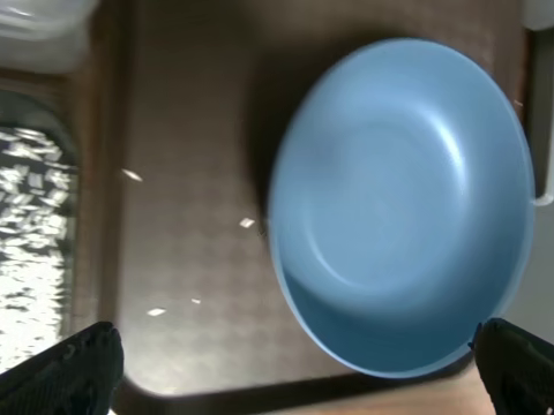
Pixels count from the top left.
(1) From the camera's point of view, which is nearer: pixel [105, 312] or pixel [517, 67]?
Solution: Closer: pixel [105, 312]
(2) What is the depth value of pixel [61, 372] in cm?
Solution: It's roughly 7.9 centimeters from the lens.
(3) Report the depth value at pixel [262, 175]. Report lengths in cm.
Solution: 23.5 centimeters, roughly.
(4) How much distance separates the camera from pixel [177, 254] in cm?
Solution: Looks like 21.8 centimeters.
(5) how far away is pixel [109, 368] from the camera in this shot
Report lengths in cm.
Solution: 9.5 centimeters, roughly.
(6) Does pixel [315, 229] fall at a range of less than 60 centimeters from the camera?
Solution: Yes
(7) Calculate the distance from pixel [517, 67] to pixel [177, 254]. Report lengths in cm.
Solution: My estimate is 32.1 centimeters.
